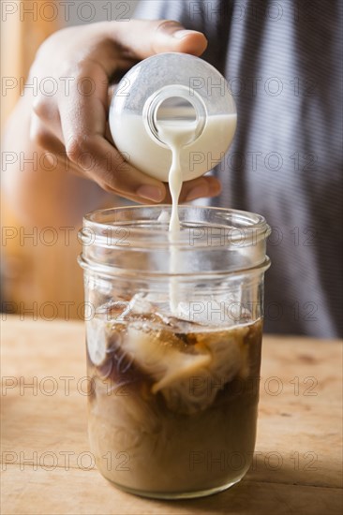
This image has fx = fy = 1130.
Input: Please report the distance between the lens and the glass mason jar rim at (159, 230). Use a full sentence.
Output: Seen from the camera, the glass mason jar rim at (159, 230) lies at a depth of 0.530 m.
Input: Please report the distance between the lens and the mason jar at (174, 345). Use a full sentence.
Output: Seen from the camera, the mason jar at (174, 345) lies at a depth of 0.489 m.
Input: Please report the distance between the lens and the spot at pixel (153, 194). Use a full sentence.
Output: Seen from the camera, the spot at pixel (153, 194) lies at a depth of 0.562 m.
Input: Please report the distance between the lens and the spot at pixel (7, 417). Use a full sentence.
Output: Seen from the camera, the spot at pixel (7, 417) lies at a depth of 0.588 m.
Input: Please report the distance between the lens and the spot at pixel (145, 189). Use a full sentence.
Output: Seen from the camera, the spot at pixel (145, 189) lies at a depth of 0.560 m.
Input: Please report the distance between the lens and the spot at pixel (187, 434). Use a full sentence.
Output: Seen from the camera, the spot at pixel (187, 434) lies at a depth of 0.497 m.
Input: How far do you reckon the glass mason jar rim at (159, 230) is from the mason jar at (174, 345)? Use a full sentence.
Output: The 3D distance between the glass mason jar rim at (159, 230) and the mason jar at (174, 345) comes to 0.066 m.
